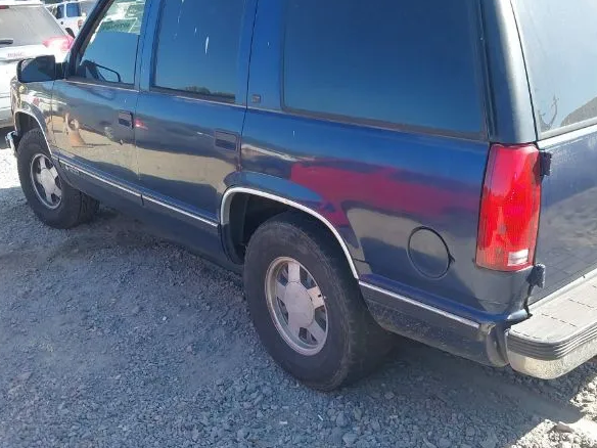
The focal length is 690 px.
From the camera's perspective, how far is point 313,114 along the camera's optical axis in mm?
2878

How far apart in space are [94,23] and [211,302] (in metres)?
2.01

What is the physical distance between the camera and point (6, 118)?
8.43 meters

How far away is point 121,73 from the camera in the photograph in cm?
419

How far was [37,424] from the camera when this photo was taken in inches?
128

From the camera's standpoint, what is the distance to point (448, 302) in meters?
2.49

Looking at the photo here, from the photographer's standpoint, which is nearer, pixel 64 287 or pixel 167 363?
pixel 167 363

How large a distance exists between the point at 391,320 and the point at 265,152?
932 millimetres

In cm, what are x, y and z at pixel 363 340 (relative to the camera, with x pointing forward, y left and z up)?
(298, -28, -50)

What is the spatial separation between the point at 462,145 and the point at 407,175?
240mm

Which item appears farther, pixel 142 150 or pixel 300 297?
pixel 142 150

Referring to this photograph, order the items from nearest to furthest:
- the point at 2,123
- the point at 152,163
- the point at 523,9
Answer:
the point at 523,9 < the point at 152,163 < the point at 2,123

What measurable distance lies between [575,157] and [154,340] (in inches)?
98.8

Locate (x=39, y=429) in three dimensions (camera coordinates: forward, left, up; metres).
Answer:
(3.22, 1.16, -0.92)

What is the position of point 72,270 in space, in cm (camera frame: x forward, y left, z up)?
(487, 156, -32)

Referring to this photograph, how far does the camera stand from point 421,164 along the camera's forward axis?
2.42 metres

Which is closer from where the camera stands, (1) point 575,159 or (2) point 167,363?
(1) point 575,159

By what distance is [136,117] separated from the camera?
3.97 meters

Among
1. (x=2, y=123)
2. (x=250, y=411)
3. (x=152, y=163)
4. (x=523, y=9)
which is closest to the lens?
(x=523, y=9)

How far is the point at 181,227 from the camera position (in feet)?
12.8

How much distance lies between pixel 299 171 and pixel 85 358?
5.60ft

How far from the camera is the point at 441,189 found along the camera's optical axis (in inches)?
93.3

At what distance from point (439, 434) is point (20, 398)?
2.01 meters
